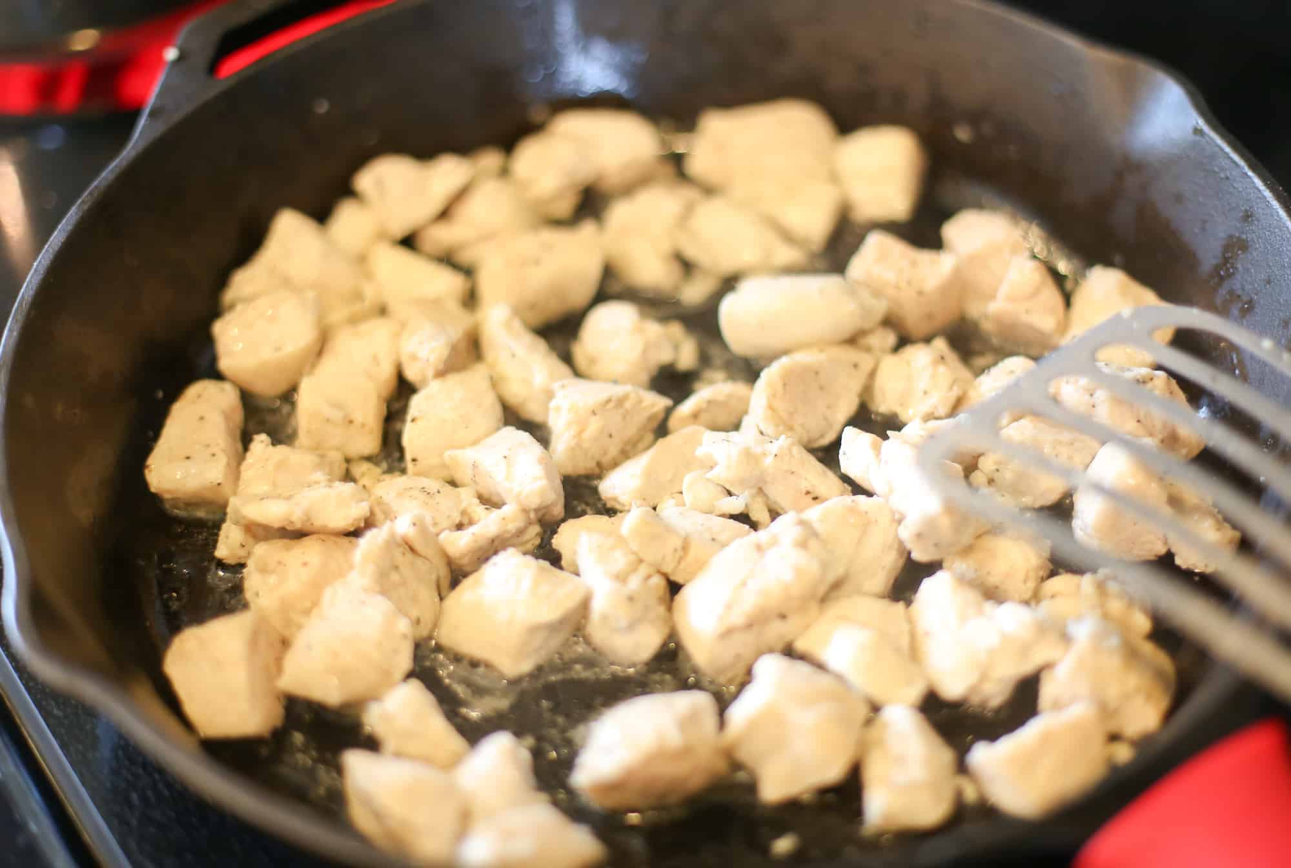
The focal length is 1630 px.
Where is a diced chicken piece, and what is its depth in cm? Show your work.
Location: (794, 312)
Edges: (718, 320), (885, 303)
Span in the image = sqrt((885 - 718)^2 + (320 - 303)^2) = 168 px
Real span ≈ 3.9 cm
Depth = focal length * real span / span in the image = 1630 * 3.9 / 168 = 37.8 cm
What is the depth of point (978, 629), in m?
0.316
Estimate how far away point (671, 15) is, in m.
0.426
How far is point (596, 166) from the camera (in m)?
0.425
